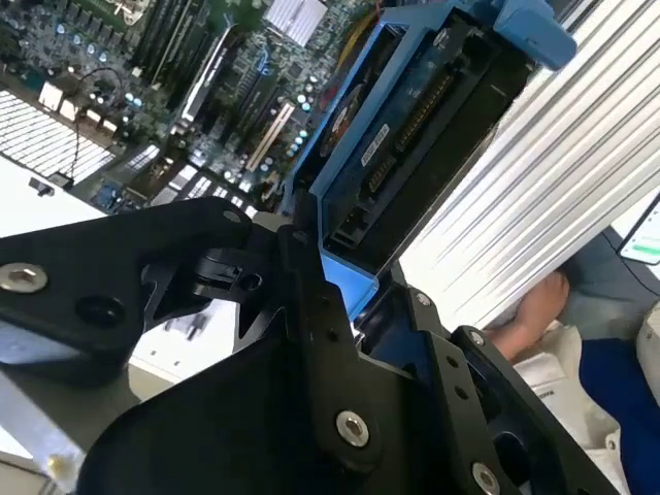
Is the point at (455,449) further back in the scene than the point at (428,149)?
no
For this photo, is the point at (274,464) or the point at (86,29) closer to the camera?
point at (274,464)
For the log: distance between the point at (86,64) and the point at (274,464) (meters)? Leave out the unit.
0.469
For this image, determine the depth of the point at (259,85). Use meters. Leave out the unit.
0.412
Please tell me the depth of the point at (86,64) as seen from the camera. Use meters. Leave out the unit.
0.405
